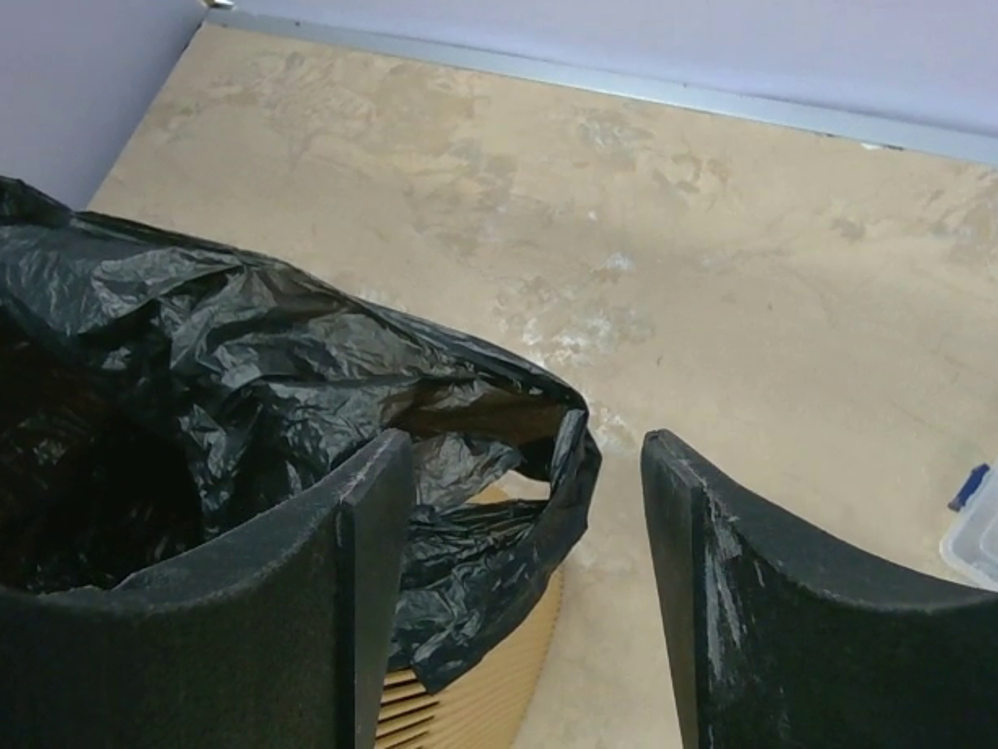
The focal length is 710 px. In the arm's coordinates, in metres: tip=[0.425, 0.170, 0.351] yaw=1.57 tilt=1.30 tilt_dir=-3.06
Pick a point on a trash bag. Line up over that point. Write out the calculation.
Trash bag: at (106, 378)
Where the gripper would land: (566, 533)
Gap right in the picture ≈ -0.137 m
Gap up in the picture ≈ 0.051 m
Picture right, in the arm's axes = (cos(yaw), sin(yaw)) = (cos(1.57), sin(1.57)) = (0.001, 1.000)
Picture up, in the arm's axes = (-sin(yaw), cos(yaw)) = (-1.000, 0.001)
Move = gap right × picture right + gap up × picture up = -0.137 × (0.001, 1.000) + 0.051 × (-1.000, 0.001) = (-0.051, -0.137) m
Target = tip + move = (0.425, 0.170) + (-0.051, -0.137) = (0.374, 0.033) m
Distance to move = √((-0.051)² + (-0.137)²) = 0.146 m
Lined up already (within 0.02 m)? 0.146 ≥ 0.02, so no
